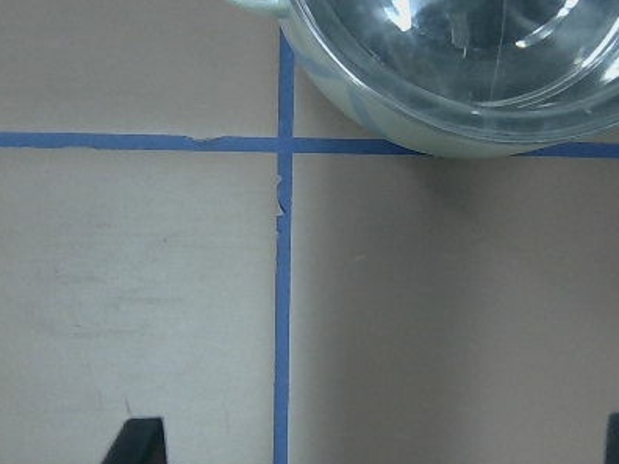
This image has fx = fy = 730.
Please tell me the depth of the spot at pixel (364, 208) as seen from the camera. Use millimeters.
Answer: 484 mm
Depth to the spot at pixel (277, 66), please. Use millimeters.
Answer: 476 mm
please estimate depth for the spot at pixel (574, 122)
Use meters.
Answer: 0.344 m
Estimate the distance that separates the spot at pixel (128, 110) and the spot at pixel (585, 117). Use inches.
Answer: 11.2 in
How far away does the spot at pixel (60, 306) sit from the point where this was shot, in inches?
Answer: 19.5 in
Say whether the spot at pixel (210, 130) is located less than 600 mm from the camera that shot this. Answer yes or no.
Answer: yes
